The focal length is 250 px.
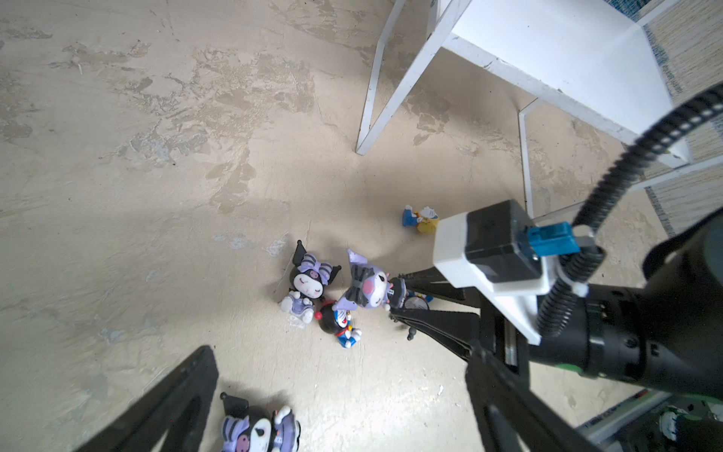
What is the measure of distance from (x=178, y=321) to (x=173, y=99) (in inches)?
8.49

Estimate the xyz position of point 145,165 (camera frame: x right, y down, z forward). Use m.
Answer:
(-0.196, -0.047, 0.246)

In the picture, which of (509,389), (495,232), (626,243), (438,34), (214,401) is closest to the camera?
(509,389)

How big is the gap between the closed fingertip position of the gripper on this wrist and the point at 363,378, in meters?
0.183

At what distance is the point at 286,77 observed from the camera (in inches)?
12.92

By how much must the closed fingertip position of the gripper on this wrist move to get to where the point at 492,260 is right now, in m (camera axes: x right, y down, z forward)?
(0.070, -0.032, 0.026)

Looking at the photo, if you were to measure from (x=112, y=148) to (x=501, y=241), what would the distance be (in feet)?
1.080

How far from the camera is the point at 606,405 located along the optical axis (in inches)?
12.88

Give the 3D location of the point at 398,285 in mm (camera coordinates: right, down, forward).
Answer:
(47, 58, 233)

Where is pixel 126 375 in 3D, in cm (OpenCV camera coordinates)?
(-17.2, 11.5, 19.7)

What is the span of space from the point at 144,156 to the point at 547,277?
1.089 ft

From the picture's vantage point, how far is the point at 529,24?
22.3 cm

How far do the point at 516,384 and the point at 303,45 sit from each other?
40.6 centimetres

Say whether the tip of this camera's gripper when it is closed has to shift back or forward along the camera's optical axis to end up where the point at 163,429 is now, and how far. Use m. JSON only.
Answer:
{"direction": "back", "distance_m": 0.030}

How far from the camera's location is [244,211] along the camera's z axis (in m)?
0.261

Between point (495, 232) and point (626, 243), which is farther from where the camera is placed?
point (626, 243)

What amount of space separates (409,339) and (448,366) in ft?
0.207

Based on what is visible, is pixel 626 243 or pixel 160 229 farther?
pixel 626 243

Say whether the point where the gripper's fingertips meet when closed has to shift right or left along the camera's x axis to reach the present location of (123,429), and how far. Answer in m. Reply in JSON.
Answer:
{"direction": "left", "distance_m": 0.050}

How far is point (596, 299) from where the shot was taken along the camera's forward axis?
0.528 ft

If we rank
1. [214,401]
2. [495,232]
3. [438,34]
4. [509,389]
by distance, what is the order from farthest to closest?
[214,401], [438,34], [495,232], [509,389]

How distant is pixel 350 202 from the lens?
0.302 meters

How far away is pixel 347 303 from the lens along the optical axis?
0.225m

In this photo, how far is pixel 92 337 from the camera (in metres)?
0.198

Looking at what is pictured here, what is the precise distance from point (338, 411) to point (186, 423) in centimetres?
19.5

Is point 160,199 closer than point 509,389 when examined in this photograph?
No

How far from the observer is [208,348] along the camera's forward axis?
0.290 feet
